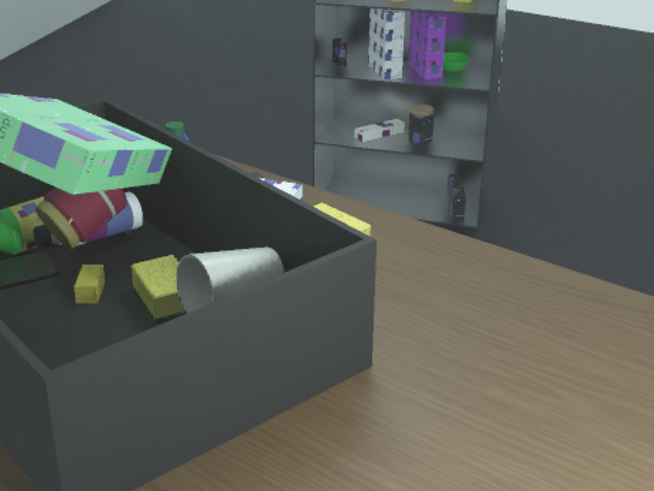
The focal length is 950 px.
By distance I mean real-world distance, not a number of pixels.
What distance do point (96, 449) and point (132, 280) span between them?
1.399ft

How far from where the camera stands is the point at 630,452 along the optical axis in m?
1.020

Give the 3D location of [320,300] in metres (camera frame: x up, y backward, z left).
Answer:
(-0.059, -1.031, 0.007)

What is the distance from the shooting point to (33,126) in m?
1.009

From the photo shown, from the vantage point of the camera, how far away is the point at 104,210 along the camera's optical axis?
125.1 centimetres

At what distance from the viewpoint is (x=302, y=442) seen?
3.342ft

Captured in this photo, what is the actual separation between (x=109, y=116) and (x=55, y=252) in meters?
0.231

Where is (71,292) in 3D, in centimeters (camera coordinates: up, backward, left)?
(-6.3, -126.5, 34.4)

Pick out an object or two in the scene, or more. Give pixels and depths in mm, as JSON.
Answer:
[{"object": "sponge", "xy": [157, 287], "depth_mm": 1202}, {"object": "jar", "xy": [78, 212], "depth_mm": 1229}, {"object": "cup", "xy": [222, 275], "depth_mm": 1076}, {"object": "block", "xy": [89, 285], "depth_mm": 1228}]

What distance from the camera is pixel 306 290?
100.9cm

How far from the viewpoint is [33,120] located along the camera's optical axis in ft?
3.411

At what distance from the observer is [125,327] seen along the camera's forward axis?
3.916 feet

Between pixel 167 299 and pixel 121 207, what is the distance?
0.539 feet

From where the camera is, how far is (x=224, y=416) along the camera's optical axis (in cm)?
99.8
